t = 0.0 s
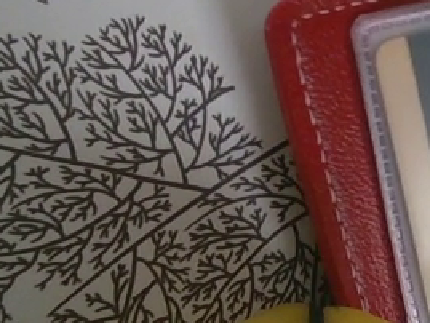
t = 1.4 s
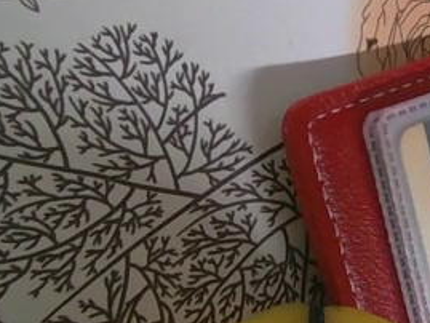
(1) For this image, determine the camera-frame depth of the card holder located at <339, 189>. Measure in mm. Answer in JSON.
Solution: {"value_mm": 91}
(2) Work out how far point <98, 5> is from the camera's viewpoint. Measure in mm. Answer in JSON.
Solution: {"value_mm": 89}
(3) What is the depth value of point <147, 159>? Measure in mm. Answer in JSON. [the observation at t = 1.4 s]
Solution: {"value_mm": 92}
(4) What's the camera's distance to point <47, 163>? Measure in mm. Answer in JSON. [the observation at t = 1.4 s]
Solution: {"value_mm": 88}
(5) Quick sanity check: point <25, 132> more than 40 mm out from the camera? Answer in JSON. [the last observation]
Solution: {"value": true}
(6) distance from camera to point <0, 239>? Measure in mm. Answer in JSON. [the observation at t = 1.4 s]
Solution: {"value_mm": 87}
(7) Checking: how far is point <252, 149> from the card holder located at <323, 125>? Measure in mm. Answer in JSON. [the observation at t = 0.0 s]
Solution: {"value_mm": 13}
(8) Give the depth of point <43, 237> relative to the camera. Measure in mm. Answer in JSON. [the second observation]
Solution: {"value_mm": 89}
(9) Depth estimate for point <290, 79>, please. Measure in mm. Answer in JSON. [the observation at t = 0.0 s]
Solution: {"value_mm": 87}
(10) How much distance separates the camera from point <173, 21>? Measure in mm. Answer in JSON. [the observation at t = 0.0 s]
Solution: {"value_mm": 91}
